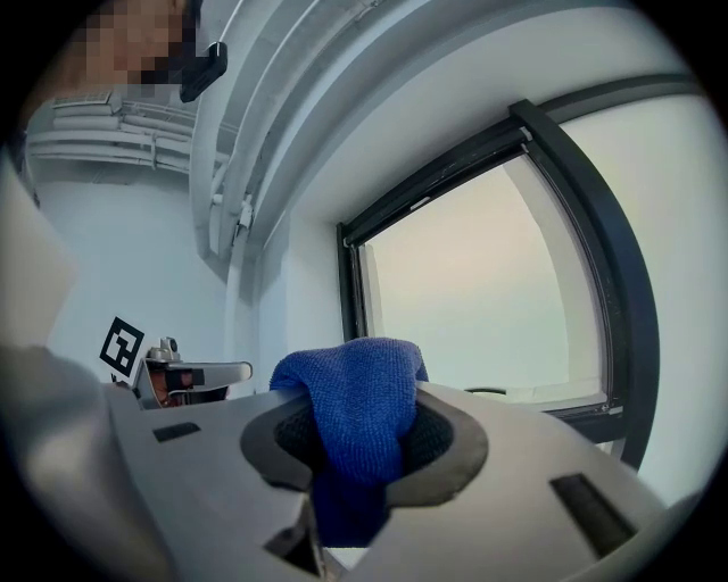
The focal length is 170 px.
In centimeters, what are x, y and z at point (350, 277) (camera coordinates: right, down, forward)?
(-6.6, -6.1, 81.1)

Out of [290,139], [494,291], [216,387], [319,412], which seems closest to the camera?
[319,412]

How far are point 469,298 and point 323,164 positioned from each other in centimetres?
68.3

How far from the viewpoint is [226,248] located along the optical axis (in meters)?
1.16

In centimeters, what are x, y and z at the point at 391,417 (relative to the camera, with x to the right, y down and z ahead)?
(1.2, 5.7, 6.6)

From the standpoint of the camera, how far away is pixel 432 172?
54.0cm

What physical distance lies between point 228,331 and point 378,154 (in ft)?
3.97

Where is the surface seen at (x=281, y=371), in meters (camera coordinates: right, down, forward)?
(-0.049, 0.047, 0.089)

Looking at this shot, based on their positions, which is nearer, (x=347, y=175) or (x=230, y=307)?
(x=347, y=175)

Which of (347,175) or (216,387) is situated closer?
(216,387)

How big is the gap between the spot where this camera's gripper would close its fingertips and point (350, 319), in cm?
65.1

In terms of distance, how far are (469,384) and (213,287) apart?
6.055 ft

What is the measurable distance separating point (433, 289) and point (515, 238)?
311 millimetres

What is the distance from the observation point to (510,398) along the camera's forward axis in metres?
0.34

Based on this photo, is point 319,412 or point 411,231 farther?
point 411,231

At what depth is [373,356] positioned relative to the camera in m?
0.08

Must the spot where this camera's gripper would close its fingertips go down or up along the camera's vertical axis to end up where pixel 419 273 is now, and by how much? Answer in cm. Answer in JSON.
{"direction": "up", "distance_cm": 11.9}

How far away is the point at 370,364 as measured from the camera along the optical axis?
79 mm

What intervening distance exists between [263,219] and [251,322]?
0.77 m

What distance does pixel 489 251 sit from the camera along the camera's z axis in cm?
45.4

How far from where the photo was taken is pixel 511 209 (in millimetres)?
403

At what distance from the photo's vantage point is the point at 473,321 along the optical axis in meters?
0.47

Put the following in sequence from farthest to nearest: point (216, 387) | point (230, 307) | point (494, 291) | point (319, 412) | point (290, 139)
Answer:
point (230, 307) → point (290, 139) → point (494, 291) → point (216, 387) → point (319, 412)

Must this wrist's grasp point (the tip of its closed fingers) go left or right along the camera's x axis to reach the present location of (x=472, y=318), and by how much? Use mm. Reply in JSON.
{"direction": "right", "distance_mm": 339}

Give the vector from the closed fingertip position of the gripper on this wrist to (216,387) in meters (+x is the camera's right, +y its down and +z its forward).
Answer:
(-0.172, 0.064, 0.046)

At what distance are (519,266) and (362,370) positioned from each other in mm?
547

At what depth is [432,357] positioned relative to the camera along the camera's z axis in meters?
0.56
